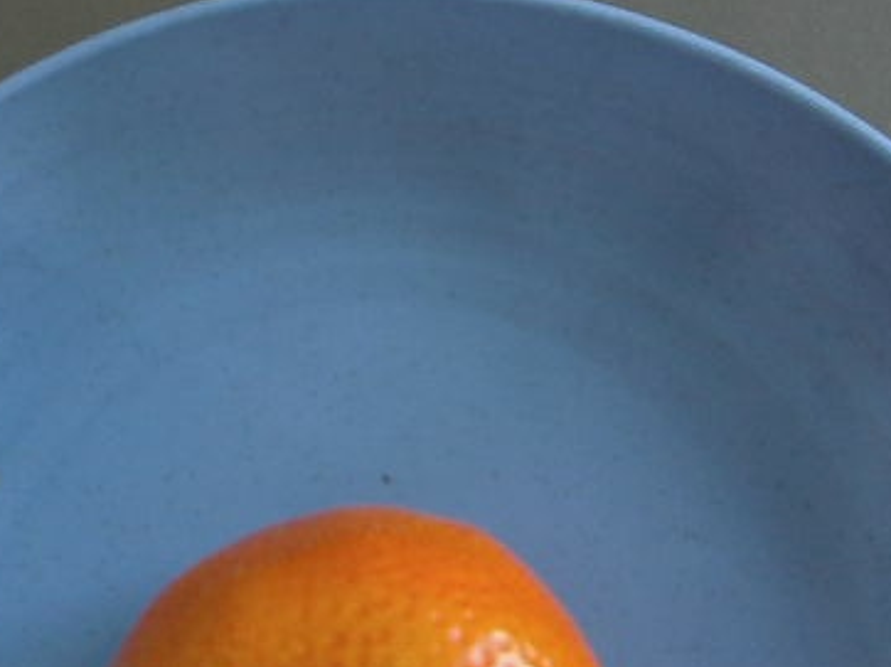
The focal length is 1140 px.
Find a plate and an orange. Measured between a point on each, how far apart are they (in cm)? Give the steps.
Plate: at (515, 262), depth ≈ 18.8 cm
Orange: at (367, 643), depth ≈ 13.1 cm
Offset in the image plane ≈ 4.9 cm
Depth offset = 18.8 − 13.1 = 5.7 cm
Distance = √(offset in the image plane² + depth offset²) = √(4.9² + 5.7²) = 7.5 cm
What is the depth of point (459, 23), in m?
0.173
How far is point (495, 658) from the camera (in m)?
0.132
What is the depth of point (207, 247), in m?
0.192
